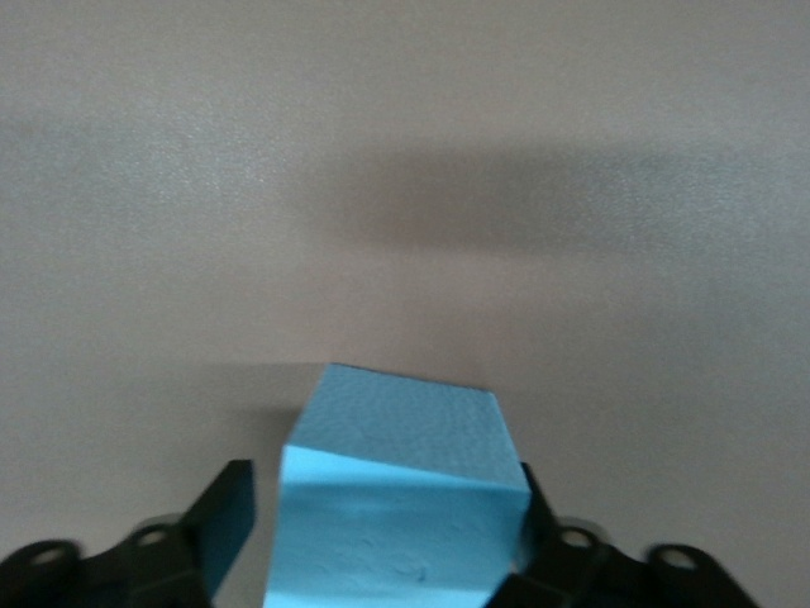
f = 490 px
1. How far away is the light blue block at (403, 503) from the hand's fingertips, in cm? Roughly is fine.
I estimate 5 cm.
